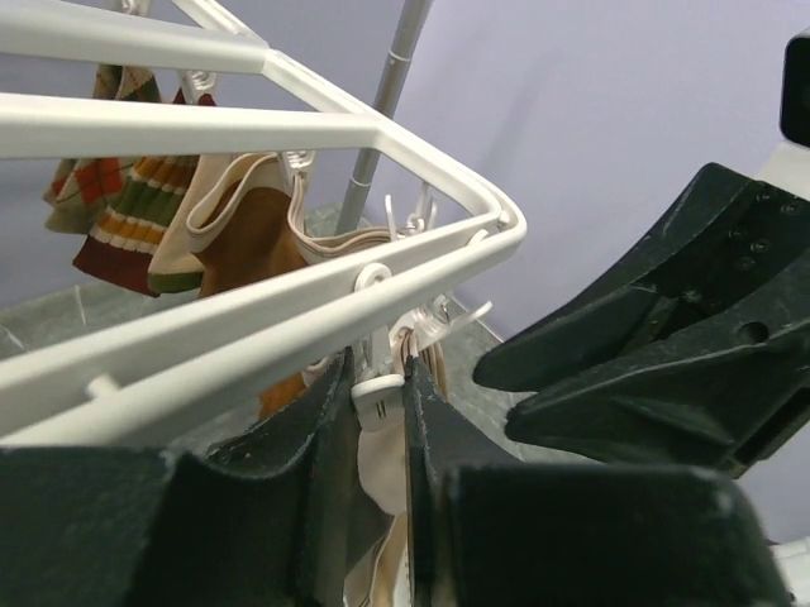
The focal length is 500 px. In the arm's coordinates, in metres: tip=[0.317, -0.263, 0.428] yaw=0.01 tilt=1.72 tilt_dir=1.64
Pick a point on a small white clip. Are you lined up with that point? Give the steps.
Small white clip: pixel (377, 390)
Spot straight below the gripper: (383, 365)
Offset right in the image ≈ -0.002 m
Offset up in the image ≈ -0.015 m
Image right, in the arm's axes = (cos(yaw), sin(yaw)) = (cos(0.01), sin(0.01)) = (1.000, 0.010)
Image up, in the arm's axes = (-sin(yaw), cos(yaw)) = (-0.010, 1.000)
Move = offset right · image right + offset up · image up = -0.002 · (1.000, 0.010) + (-0.015) · (-0.010, 1.000) = (-0.002, -0.015) m
Goal = tip + move = (0.317, -0.263) + (-0.002, -0.015) = (0.315, -0.278) m
Length of the move = √((-0.002)² + (-0.015)²) = 0.015 m
Lined up (within 0.02 m)? 0.015 < 0.02, so yes
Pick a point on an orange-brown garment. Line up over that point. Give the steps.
Orange-brown garment: pixel (247, 247)
Spot straight below the gripper: (383, 365)
Offset right in the image ≈ -0.064 m
Offset up in the image ≈ 0.151 m
Image right, in the arm's axes = (cos(yaw), sin(yaw)) = (cos(0.01), sin(0.01)) = (1.000, 0.010)
Image up, in the arm's axes = (-sin(yaw), cos(yaw)) = (-0.010, 1.000)
Move = offset right · image right + offset up · image up = -0.064 · (1.000, 0.010) + 0.151 · (-0.010, 1.000) = (-0.066, 0.150) m
Goal = tip + move = (0.317, -0.263) + (-0.066, 0.150) = (0.251, -0.113) m
Length of the move = √((-0.066)² + 0.150²) = 0.164 m
Lined up before the move (within 0.02 m)? 0.164 ≥ 0.02, so no
